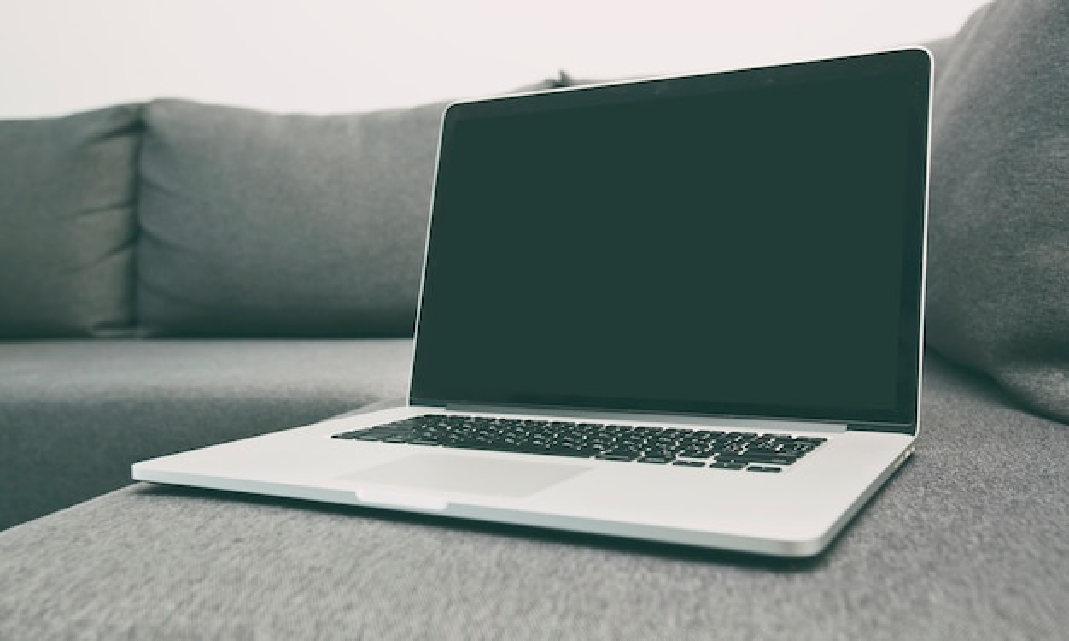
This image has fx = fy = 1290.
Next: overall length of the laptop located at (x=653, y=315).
Around 0.451 m.
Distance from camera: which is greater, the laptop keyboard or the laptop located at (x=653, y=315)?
The laptop.
